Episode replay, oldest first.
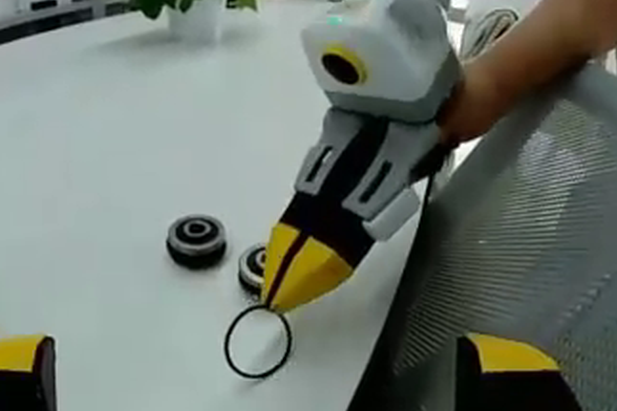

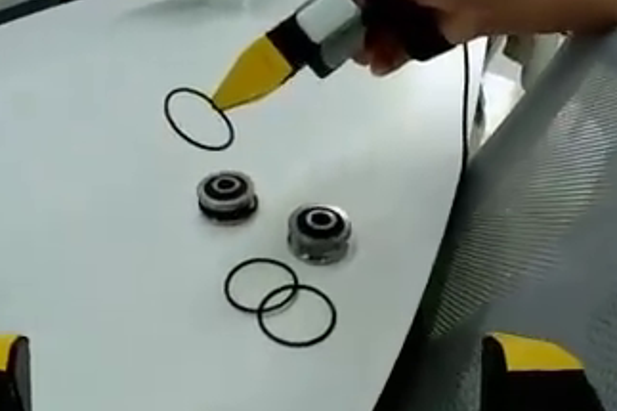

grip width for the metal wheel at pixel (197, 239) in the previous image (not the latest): 4.3 cm
